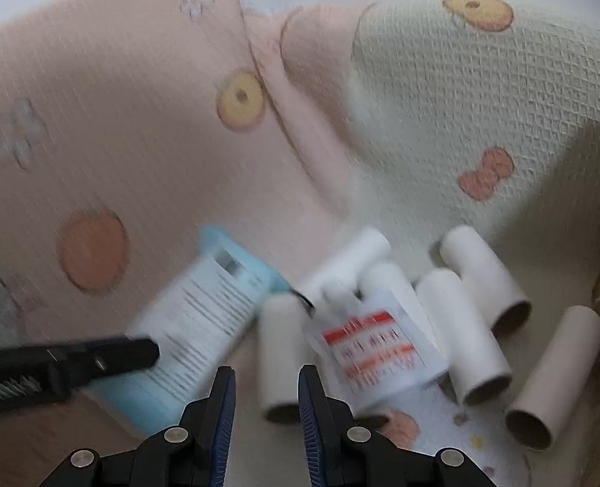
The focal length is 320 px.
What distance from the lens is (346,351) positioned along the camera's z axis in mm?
174

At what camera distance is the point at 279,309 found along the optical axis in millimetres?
241

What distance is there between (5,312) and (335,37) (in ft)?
1.213

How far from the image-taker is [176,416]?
193 mm

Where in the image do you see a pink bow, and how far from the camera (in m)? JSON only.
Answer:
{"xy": [485, 172], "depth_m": 0.243}

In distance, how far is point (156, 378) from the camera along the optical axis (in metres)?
0.191

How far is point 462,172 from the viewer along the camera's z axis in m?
0.257

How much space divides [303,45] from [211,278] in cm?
23.8

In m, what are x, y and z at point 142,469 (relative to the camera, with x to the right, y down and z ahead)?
(-0.036, 0.052, 0.052)

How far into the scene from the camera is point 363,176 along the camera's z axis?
1.065ft

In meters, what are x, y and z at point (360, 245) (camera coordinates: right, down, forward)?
(0.055, 0.001, 0.283)

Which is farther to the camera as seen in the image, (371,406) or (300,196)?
(300,196)

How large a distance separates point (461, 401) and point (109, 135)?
345mm

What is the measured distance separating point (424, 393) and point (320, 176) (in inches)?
9.14

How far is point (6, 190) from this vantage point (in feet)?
0.555

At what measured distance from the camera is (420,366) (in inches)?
6.27

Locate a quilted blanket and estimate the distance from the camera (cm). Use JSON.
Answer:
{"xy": [172, 162], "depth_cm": 27.8}

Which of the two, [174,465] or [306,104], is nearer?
[174,465]
